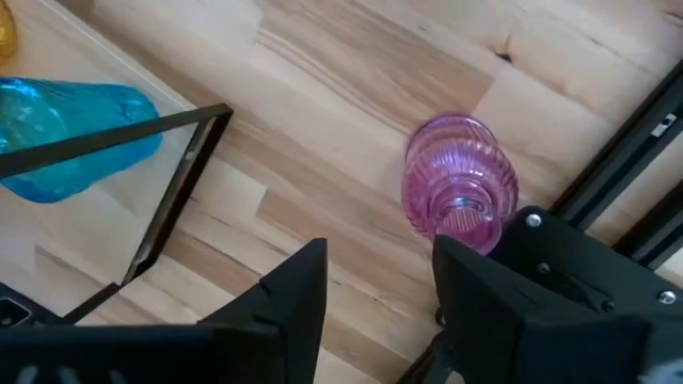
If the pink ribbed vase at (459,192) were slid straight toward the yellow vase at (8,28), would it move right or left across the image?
left
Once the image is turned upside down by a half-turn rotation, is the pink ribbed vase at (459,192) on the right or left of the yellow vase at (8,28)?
left
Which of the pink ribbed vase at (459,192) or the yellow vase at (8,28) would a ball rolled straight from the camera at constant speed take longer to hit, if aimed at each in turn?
the yellow vase
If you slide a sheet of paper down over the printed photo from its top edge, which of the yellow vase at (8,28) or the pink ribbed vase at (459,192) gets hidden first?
the yellow vase
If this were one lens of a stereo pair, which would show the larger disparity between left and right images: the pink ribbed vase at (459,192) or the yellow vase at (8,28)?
the pink ribbed vase
